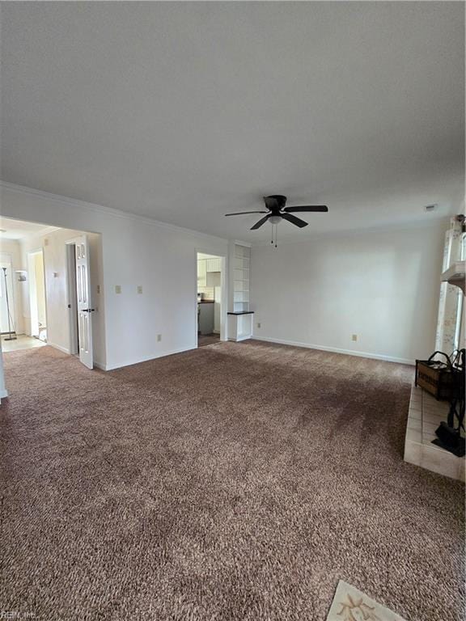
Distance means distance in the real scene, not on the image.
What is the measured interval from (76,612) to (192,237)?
16.4 feet

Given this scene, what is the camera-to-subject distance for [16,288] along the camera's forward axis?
21.4ft

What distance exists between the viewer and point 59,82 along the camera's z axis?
1453 millimetres

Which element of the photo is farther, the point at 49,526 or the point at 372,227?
the point at 372,227

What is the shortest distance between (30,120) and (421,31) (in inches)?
90.0

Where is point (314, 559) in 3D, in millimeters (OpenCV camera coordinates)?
(400, 1226, 1302)

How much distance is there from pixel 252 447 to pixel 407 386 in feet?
8.58

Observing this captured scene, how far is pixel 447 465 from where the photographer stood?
6.19ft

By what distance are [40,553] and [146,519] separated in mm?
503

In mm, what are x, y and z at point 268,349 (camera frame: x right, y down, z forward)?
(748, 834, 5633)

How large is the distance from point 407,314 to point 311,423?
10.6ft

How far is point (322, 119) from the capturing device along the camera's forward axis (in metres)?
1.75

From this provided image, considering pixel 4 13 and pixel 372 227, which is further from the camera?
pixel 372 227

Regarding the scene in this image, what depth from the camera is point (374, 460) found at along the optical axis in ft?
6.76

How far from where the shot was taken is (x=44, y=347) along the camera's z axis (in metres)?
5.47

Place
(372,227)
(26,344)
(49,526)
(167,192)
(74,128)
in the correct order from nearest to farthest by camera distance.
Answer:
(49,526), (74,128), (167,192), (372,227), (26,344)

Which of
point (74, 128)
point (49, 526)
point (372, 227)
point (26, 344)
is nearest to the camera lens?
point (49, 526)

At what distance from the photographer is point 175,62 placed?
132 cm

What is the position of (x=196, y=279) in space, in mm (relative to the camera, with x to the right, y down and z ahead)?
(-754, -638, 5430)

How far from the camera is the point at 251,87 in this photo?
148 cm

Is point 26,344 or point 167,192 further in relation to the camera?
point 26,344

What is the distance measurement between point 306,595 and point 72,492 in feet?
4.81

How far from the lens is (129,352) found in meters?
4.39
